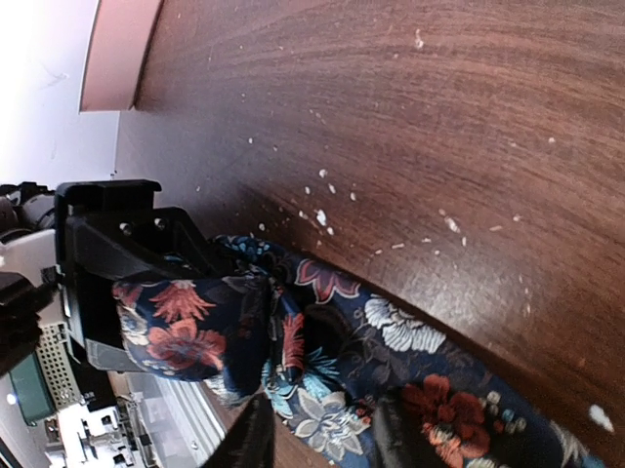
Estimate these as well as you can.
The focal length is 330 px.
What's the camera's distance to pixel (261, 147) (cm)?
Approximately 14.3cm

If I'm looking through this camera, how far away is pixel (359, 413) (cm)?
Approximately 9.5cm

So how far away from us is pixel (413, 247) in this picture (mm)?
Approximately 88mm

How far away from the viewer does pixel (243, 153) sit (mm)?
Approximately 157mm

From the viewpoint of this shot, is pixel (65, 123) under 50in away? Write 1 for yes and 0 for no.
1

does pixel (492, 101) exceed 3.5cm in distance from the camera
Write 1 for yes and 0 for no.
1

